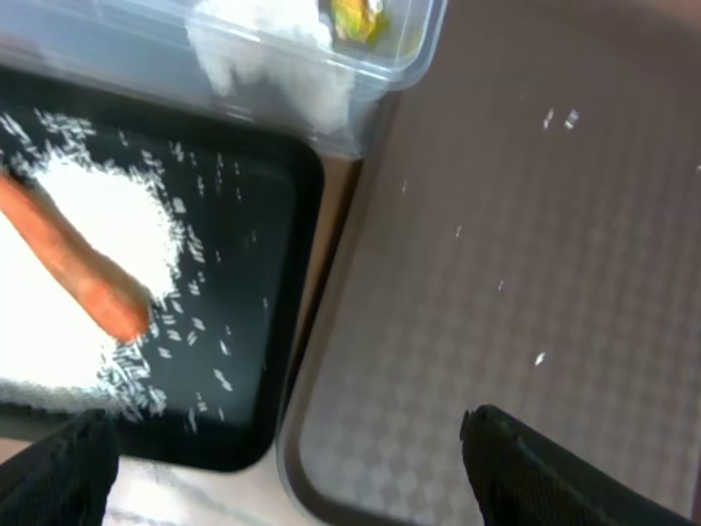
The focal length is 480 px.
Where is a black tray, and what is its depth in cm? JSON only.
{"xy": [259, 275], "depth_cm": 29.6}
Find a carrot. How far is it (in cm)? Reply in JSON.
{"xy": [100, 285], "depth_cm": 25.5}
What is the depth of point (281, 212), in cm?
30.2
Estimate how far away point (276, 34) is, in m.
0.25
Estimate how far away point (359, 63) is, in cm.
21.3
